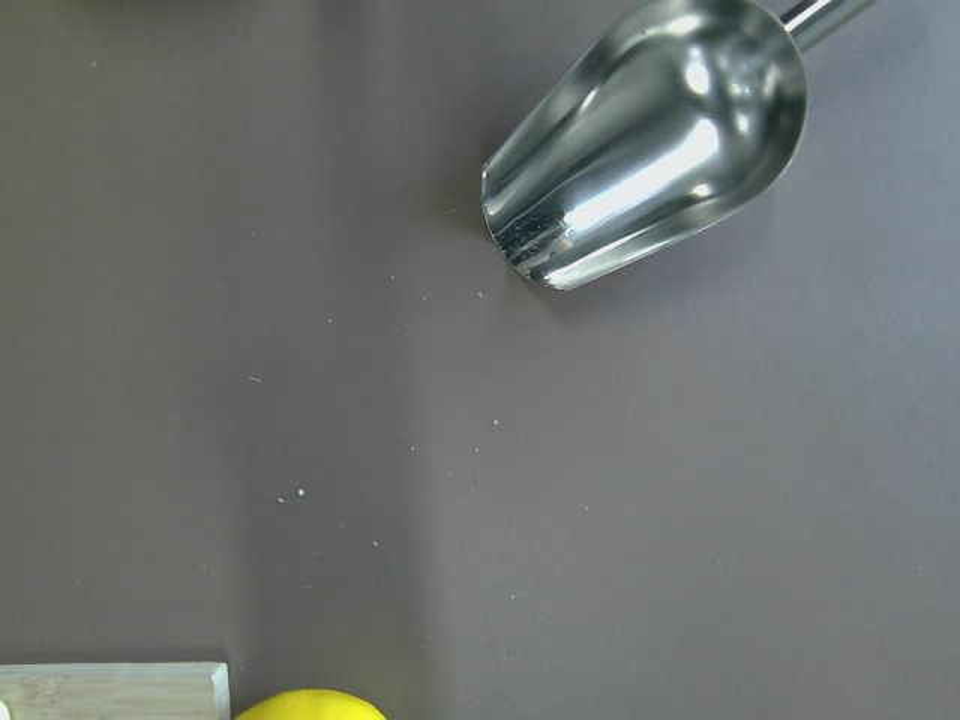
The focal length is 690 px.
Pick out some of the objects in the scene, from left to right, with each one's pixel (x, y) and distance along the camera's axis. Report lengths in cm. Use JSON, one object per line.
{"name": "wooden board", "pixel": [137, 690], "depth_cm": 34.0}
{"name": "metal scoop", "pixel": [683, 113], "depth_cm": 30.8}

